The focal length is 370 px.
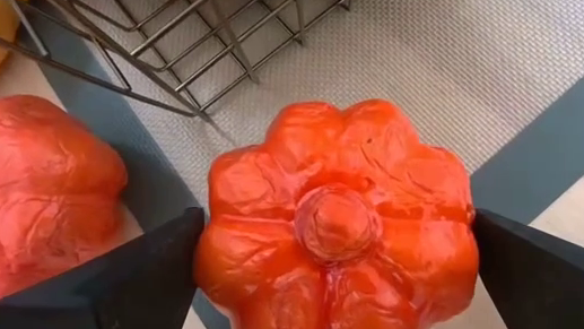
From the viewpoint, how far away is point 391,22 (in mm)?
155

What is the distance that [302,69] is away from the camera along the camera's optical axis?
0.157 metres

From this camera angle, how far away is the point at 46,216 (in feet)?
0.371

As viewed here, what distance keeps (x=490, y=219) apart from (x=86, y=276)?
94mm

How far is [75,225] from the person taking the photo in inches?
4.78

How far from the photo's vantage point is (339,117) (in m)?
0.100

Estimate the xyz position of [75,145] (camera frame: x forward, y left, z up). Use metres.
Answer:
(0.126, 0.073, 0.007)

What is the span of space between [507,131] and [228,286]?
11.7cm

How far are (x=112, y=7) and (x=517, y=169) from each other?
0.197 metres

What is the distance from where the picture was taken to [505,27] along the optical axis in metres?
0.146

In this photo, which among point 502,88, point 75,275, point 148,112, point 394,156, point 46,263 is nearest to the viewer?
point 75,275

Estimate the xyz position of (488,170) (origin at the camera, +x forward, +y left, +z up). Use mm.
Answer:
(135, -74, -2)

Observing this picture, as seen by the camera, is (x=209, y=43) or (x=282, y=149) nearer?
(x=282, y=149)

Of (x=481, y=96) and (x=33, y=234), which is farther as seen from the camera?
(x=481, y=96)

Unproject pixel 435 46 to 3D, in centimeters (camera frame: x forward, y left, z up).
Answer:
(14.9, -6.0, 4.9)

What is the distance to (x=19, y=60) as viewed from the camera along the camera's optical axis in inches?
7.34

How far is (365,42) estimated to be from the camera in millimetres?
155

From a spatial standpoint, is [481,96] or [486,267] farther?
[481,96]

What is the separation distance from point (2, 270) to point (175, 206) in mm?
59

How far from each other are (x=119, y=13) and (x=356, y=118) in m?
0.146

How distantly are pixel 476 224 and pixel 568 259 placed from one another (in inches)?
1.22

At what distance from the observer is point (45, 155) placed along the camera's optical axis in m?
0.115

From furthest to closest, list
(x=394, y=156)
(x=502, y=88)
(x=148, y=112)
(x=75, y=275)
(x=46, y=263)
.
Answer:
(x=148, y=112) > (x=502, y=88) > (x=46, y=263) > (x=394, y=156) > (x=75, y=275)
